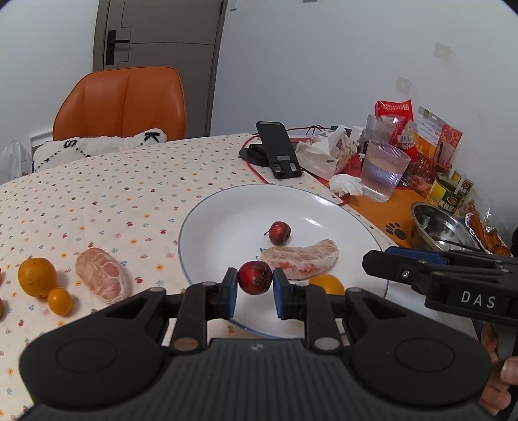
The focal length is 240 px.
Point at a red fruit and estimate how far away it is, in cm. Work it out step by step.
Pixel: (254, 275)
Endpoints: (255, 260), (255, 294)
Size in the image = 294 − 260 = 34 px
Actual size ≈ 2.2 cm
Distance = focal length × actual size ÷ size in the image = 240 × 2.2 ÷ 34 = 15.5 cm
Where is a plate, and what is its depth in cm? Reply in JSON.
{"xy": [222, 233], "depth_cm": 25.8}
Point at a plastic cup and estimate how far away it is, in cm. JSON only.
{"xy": [385, 163], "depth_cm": 37.5}
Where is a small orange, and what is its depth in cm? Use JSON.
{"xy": [58, 300], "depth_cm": 14.4}
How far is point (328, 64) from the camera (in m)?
0.84
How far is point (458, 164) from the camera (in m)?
0.54
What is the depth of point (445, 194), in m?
0.35
